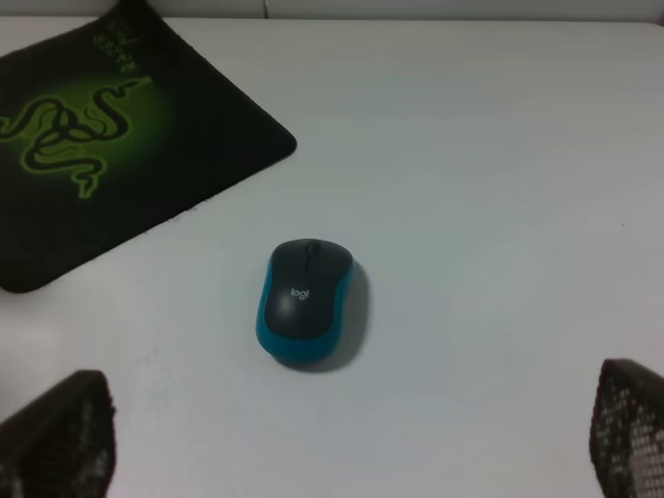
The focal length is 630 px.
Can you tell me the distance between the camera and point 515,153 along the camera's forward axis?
1.738 ft

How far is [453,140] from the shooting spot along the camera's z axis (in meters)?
0.539

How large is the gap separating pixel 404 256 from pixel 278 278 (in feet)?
0.347

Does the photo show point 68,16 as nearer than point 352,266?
No

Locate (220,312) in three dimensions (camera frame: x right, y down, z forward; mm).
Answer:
(-77, 43, 429)

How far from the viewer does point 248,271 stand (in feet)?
1.478

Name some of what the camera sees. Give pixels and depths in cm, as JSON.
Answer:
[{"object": "mouse", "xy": [303, 301], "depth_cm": 38.6}]

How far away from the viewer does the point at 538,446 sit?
14.63 inches

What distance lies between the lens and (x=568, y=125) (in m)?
0.553

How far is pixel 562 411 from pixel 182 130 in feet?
1.212

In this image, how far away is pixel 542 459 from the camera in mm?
367

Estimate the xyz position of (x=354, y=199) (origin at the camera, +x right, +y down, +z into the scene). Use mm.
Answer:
(16, -39, 495)

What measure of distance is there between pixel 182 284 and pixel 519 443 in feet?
0.797

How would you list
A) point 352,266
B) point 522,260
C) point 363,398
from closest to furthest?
point 363,398 → point 352,266 → point 522,260

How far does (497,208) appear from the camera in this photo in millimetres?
490

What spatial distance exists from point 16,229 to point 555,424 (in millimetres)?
398

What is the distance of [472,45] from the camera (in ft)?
2.059

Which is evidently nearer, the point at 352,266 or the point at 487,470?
the point at 487,470
